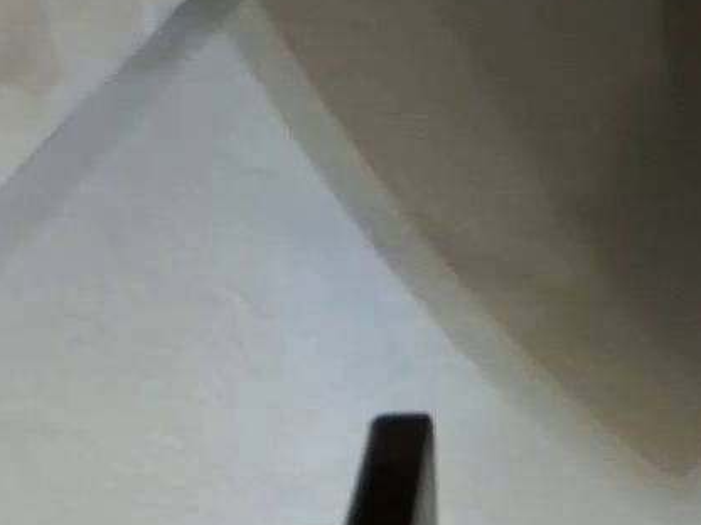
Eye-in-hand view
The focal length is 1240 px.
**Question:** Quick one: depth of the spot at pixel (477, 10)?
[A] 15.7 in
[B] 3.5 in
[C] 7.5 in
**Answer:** [A]

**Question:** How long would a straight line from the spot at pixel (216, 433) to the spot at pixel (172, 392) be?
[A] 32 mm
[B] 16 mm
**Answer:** [B]

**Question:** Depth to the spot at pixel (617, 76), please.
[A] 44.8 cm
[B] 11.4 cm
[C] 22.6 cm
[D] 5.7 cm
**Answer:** [A]

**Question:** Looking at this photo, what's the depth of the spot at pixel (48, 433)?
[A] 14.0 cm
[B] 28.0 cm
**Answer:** [B]

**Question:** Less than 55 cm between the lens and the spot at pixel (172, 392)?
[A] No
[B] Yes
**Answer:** [B]

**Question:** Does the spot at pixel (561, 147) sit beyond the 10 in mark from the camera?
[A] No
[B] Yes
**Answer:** [B]

